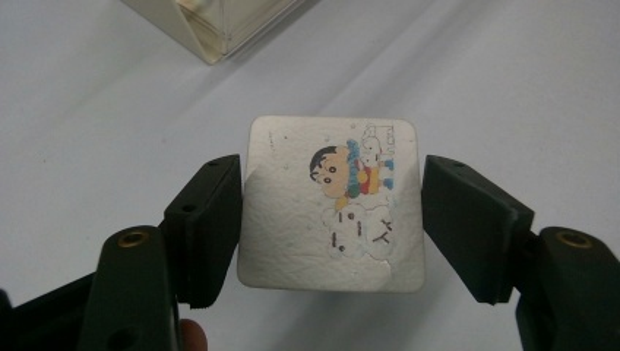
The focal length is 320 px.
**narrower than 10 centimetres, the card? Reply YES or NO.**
YES

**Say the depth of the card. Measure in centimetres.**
9.0

